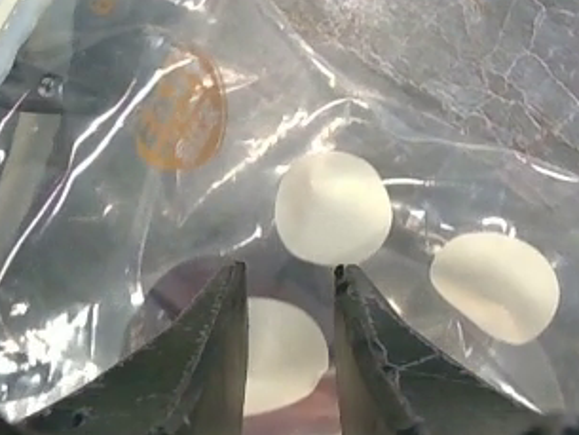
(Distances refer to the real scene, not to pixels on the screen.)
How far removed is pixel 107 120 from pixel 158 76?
0.060 feet

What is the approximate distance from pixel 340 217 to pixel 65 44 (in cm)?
8.5

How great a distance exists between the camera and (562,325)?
17.3 centimetres

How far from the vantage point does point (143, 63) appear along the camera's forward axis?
0.199 meters

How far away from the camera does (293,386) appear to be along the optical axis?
186 mm

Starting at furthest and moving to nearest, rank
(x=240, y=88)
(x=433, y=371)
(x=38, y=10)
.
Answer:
(x=240, y=88)
(x=38, y=10)
(x=433, y=371)

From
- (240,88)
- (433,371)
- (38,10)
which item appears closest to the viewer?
(433,371)

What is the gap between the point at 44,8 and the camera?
0.176 m

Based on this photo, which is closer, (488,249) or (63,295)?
(488,249)

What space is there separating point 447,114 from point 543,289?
0.048 meters

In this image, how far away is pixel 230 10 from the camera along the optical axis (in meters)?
0.197

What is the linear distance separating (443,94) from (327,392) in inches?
3.13

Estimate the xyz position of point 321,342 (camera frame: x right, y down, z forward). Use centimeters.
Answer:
(0.8, 3.0, 18.1)

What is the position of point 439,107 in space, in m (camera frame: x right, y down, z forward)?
(0.038, -0.028, 0.184)

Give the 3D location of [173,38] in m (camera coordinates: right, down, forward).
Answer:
(-0.031, -0.048, 0.198)

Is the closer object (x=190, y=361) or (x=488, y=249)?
(x=190, y=361)

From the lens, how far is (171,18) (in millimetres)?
198

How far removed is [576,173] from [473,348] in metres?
0.048

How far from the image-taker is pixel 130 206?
7.90 inches

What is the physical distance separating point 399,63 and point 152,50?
6.6 centimetres

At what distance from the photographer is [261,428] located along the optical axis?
0.191 m

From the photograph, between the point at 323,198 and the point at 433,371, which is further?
the point at 323,198

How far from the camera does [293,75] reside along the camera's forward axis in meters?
0.194
